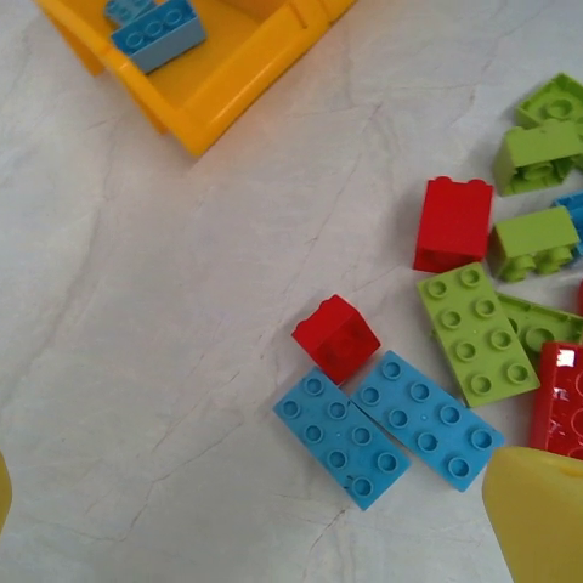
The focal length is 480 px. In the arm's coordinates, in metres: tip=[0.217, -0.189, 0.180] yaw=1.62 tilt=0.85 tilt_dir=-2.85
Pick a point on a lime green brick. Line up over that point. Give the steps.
Lime green brick: pixel (493, 369)
Spot straight below the gripper: (325, 473)
Gap right in the picture ~ 0.079 m
Gap up in the picture ~ 0.043 m
Picture right, in the arm's axes = (cos(yaw), sin(yaw)) = (cos(1.62), sin(1.62)) = (-0.049, 0.999)
Picture up, in the arm's axes = (-sin(yaw), cos(yaw)) = (-0.999, -0.049)
Move = gap right * picture right + gap up * picture up = 0.079 * (-0.049, 0.999) + 0.043 * (-0.999, -0.049) = (-0.047, 0.077) m
Target = tip + move = (0.217, -0.189) + (-0.047, 0.077) = (0.170, -0.112) m
Length of the move = sqrt((-0.047)**2 + 0.077**2) = 0.090 m
Lined up to begin with (within 0.02 m)? 0.090 >= 0.02, so no
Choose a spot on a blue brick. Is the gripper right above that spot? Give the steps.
Blue brick: pixel (334, 430)
Spot straight below the gripper: (325, 473)
Gap right in the picture ~ 0.006 m
Gap up in the picture ~ 0.020 m
Picture right, in the arm's axes = (cos(yaw), sin(yaw)) = (cos(1.62), sin(1.62)) = (-0.049, 0.999)
Picture up, in the arm's axes = (-sin(yaw), cos(yaw)) = (-0.999, -0.049)
Move = gap right * picture right + gap up * picture up = 0.006 * (-0.049, 0.999) + 0.020 * (-0.999, -0.049) = (-0.020, 0.005) m
Target = tip + move = (0.217, -0.189) + (-0.020, 0.005) = (0.197, -0.184) m
Length of the move = sqrt((-0.020)**2 + 0.005**2) = 0.021 m
Lined up (within 0.02 m)? 0.021 >= 0.02, so no
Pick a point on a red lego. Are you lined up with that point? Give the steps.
Red lego: pixel (337, 337)
Spot straight below the gripper: (325, 473)
Gap right in the picture ~ 0.011 m
Gap up in the picture ~ 0.062 m
Picture right, in the arm's axes = (cos(yaw), sin(yaw)) = (cos(1.62), sin(1.62)) = (-0.049, 0.999)
Picture up, in the arm's axes = (-sin(yaw), cos(yaw)) = (-0.999, -0.049)
Move = gap right * picture right + gap up * picture up = 0.011 * (-0.049, 0.999) + 0.062 * (-0.999, -0.049) = (-0.062, 0.008) m
Target = tip + move = (0.217, -0.189) + (-0.062, 0.008) = (0.155, -0.181) m
Length of the move = sqrt((-0.062)**2 + 0.008**2) = 0.063 m
Lined up (within 0.02 m)? 0.063 >= 0.02, so no
